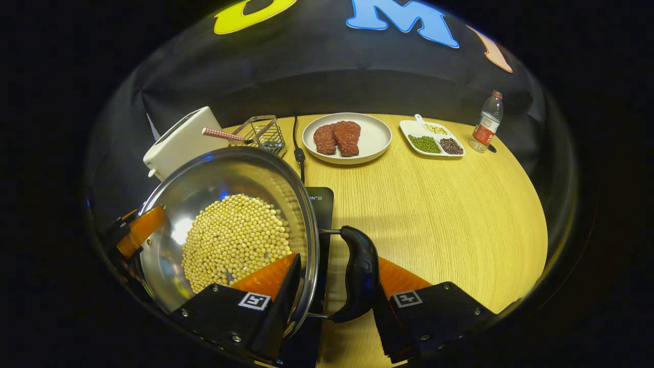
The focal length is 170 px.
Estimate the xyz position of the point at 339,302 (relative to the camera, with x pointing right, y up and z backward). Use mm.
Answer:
(14, -168, -163)

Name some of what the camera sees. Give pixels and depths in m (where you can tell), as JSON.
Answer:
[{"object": "black induction cooktop", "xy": [321, 204]}, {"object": "wooden table", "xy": [439, 204], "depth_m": 0.245}]

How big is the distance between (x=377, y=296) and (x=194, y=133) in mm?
414

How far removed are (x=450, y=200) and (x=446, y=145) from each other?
18.2 cm

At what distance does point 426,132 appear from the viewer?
361mm

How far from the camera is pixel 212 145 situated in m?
0.31

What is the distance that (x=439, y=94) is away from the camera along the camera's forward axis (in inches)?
13.49

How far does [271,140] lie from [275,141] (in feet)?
0.06

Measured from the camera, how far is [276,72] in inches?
13.74

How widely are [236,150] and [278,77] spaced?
37.5 cm

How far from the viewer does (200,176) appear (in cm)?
17.8

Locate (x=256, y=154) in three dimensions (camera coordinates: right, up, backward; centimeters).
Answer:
(-7.9, 4.3, -16.6)

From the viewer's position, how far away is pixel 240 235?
171 mm

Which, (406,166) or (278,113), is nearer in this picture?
(406,166)

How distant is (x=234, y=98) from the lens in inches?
16.24

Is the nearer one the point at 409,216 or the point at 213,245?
the point at 213,245

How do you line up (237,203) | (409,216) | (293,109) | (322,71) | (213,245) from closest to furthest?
(213,245)
(237,203)
(409,216)
(322,71)
(293,109)

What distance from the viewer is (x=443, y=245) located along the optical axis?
0.645 feet
